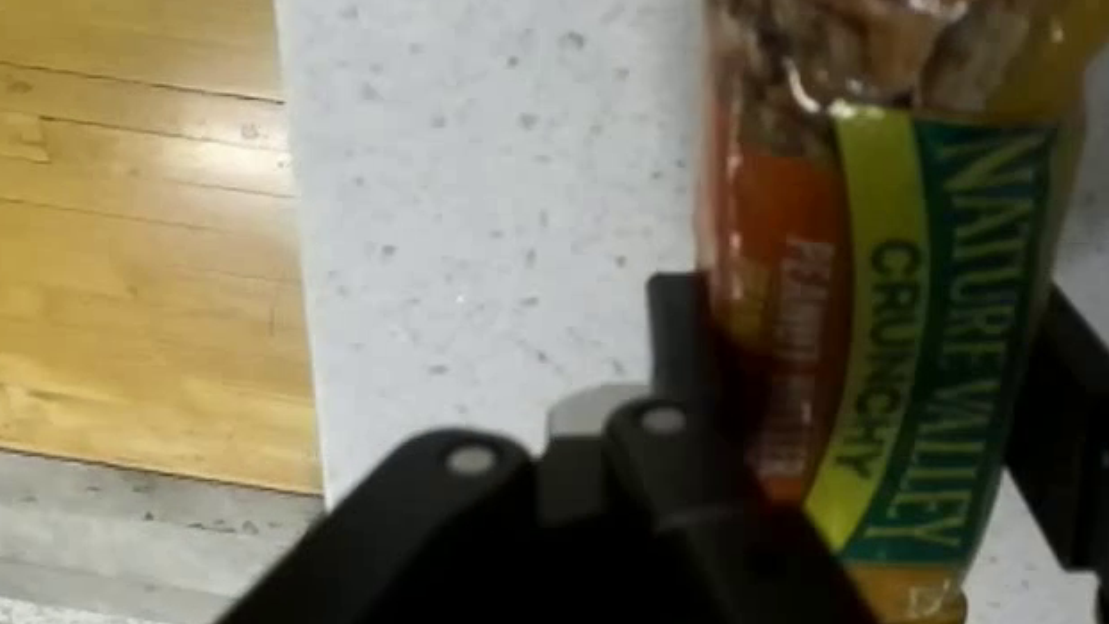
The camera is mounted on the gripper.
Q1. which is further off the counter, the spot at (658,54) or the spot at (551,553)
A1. The spot at (551,553)

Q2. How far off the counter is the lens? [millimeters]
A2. 156 mm

